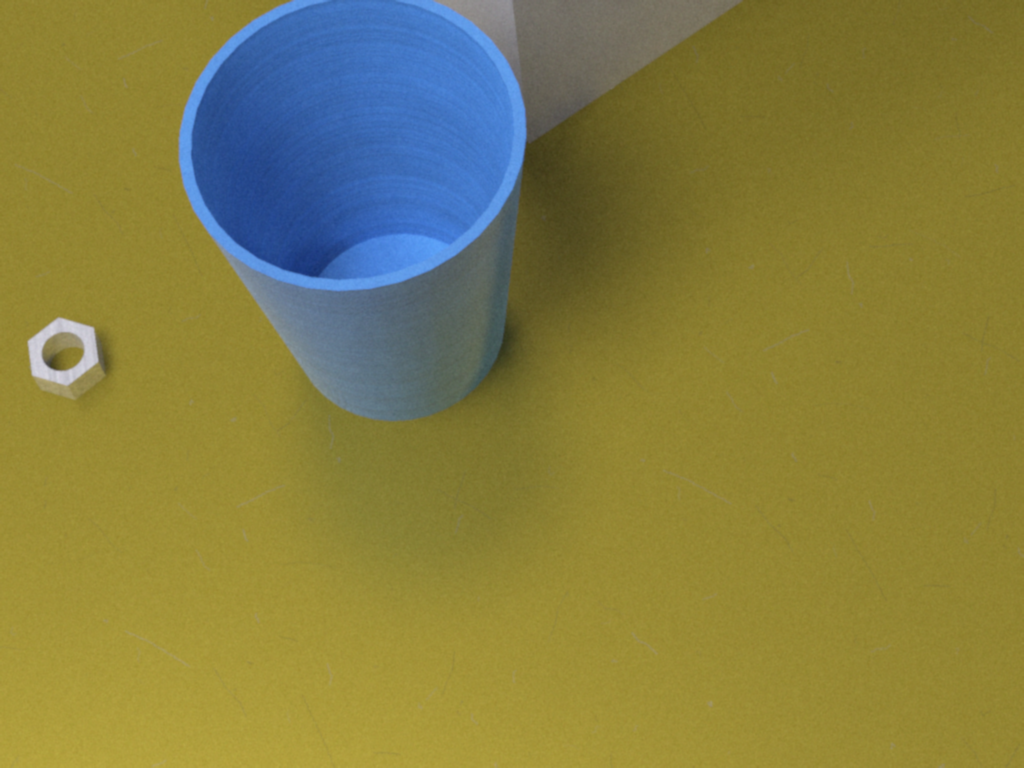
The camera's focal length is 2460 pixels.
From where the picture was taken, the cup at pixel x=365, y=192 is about 70.3 centimetres away.
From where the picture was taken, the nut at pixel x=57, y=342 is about 71.3 centimetres away.
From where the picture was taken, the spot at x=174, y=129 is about 74.7 centimetres away.
